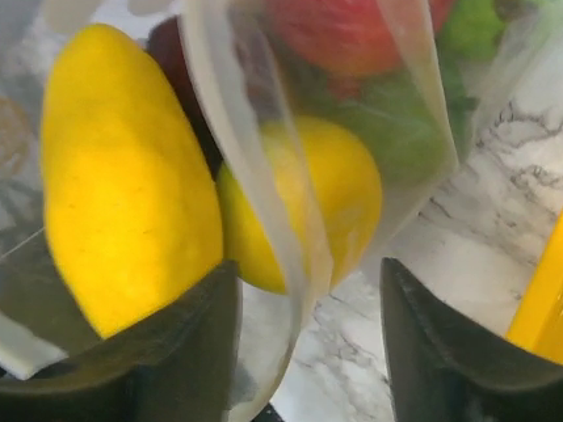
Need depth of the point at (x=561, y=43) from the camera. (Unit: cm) 24.8 cm
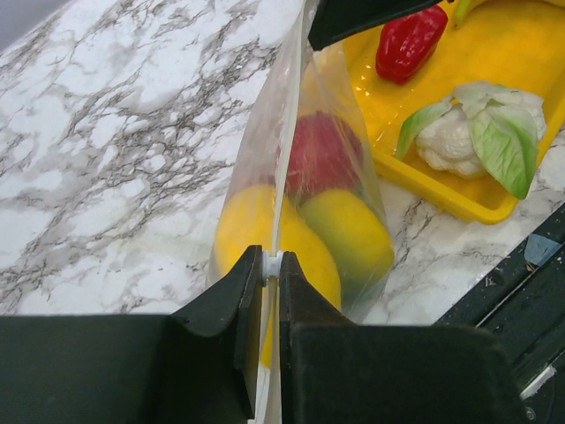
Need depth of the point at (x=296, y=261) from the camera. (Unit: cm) 12.7 cm
